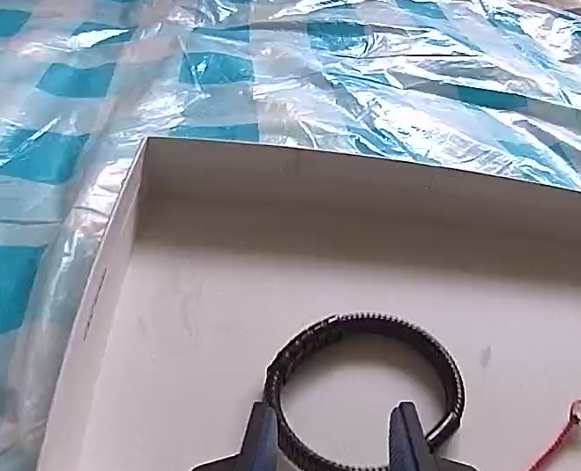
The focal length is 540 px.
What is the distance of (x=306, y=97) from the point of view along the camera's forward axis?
37.7cm

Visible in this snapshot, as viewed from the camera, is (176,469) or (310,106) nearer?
(176,469)

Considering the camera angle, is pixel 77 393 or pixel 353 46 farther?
pixel 353 46

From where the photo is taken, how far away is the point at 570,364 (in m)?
0.230

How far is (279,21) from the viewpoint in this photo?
0.520 m

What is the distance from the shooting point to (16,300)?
0.728ft

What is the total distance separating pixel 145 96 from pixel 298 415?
0.823ft

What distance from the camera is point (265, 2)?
1.812ft

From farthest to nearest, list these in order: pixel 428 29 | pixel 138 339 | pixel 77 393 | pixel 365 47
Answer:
pixel 428 29 > pixel 365 47 > pixel 138 339 > pixel 77 393

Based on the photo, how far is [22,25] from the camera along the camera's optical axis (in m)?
0.445

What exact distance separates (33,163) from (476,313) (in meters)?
0.259

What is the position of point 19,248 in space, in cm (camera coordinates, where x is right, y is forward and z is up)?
(-13.3, 24.4, -0.4)

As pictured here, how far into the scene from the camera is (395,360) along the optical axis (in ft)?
0.727

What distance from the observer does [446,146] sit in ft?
1.149

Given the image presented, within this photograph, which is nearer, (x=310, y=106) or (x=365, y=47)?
(x=310, y=106)

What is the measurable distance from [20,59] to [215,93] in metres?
0.175

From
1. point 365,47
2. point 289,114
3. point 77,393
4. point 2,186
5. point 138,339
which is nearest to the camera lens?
point 77,393

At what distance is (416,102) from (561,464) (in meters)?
0.285

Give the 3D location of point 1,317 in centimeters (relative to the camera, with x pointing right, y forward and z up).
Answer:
(-12.8, 21.4, -3.3)

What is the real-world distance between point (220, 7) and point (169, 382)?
444mm

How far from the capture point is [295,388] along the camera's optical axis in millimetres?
207

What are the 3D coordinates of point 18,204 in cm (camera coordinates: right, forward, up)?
(-14.6, 26.6, 1.9)

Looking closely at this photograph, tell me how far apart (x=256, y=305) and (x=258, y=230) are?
0.045 metres
